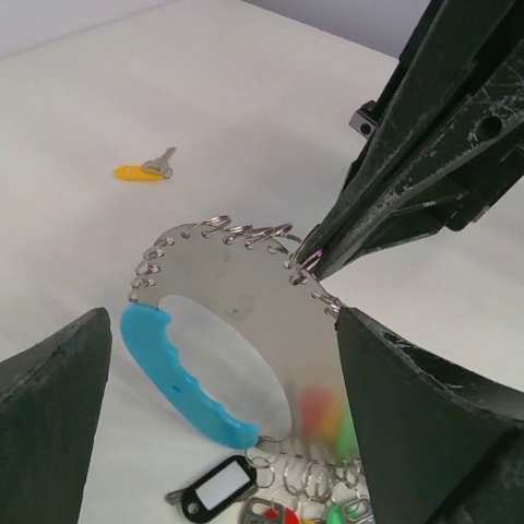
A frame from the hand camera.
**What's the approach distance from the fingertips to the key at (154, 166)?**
29.0 centimeters

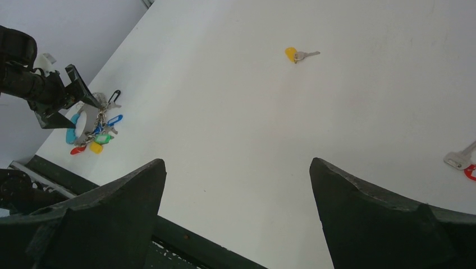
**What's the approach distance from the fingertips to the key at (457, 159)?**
8.7 centimeters

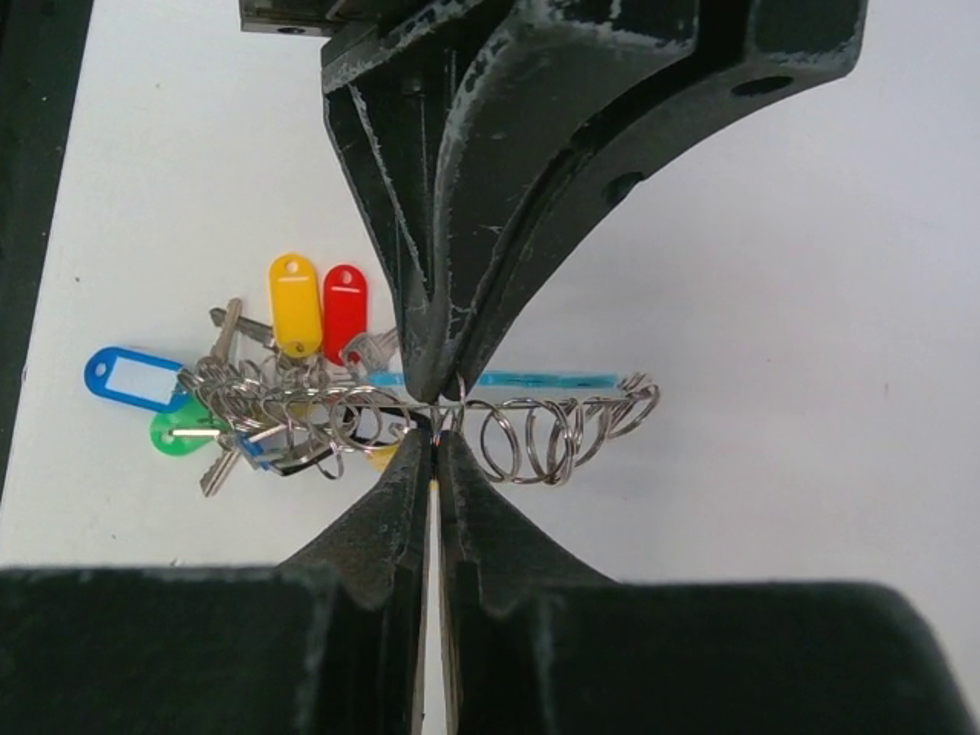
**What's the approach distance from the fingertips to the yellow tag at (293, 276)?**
15.0 centimeters

